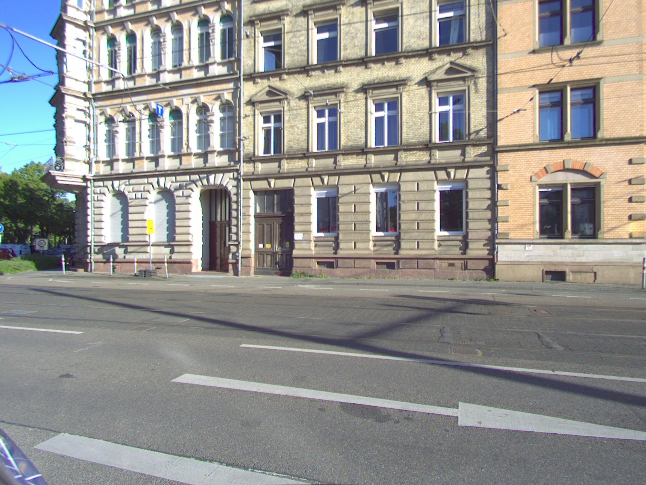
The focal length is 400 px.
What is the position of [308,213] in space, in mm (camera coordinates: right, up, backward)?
(-637, 1246, -17774)

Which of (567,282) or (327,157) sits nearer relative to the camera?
(567,282)

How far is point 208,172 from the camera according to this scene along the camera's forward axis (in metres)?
19.3

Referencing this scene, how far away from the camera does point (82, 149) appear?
850 inches

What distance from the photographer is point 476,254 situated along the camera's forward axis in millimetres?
15684

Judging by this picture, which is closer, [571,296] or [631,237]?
[571,296]

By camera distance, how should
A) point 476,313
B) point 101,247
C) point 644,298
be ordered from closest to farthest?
point 476,313 → point 644,298 → point 101,247

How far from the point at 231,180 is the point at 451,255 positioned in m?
10.4

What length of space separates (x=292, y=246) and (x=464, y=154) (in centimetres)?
820

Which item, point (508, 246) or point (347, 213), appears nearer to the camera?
point (508, 246)

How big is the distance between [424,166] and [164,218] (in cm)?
1286

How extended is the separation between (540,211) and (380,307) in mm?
9128

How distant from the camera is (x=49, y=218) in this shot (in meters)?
65.7

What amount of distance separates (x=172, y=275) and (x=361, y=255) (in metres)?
9.36

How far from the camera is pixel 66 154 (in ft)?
68.5

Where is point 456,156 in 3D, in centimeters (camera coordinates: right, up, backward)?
(526, 330, -1595)

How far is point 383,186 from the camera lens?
17062mm

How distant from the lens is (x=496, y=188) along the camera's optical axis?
50.7ft

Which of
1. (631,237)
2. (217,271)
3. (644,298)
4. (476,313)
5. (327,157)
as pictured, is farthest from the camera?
(217,271)

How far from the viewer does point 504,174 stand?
50.3 ft

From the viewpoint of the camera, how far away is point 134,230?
67.4ft

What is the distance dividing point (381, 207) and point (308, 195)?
6.00 meters

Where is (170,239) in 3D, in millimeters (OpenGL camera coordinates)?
(-7682, 152, -20218)
